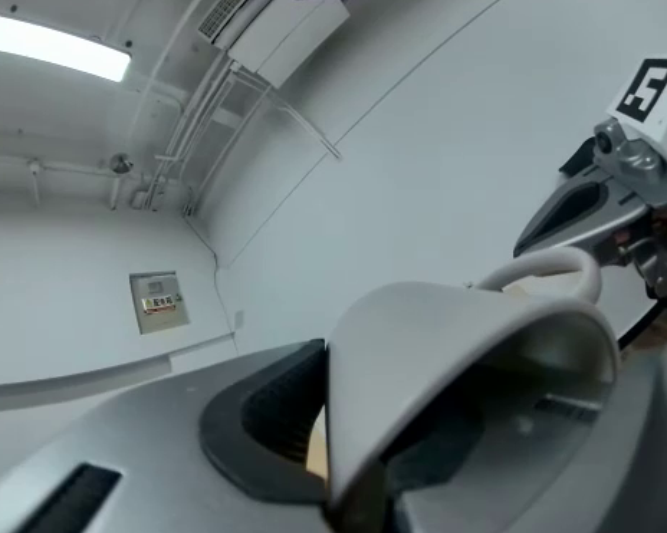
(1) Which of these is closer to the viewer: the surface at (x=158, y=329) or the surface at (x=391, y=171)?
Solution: the surface at (x=391, y=171)
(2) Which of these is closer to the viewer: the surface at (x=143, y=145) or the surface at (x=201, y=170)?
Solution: the surface at (x=143, y=145)
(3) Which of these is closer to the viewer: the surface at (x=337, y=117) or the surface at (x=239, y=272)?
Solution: the surface at (x=337, y=117)
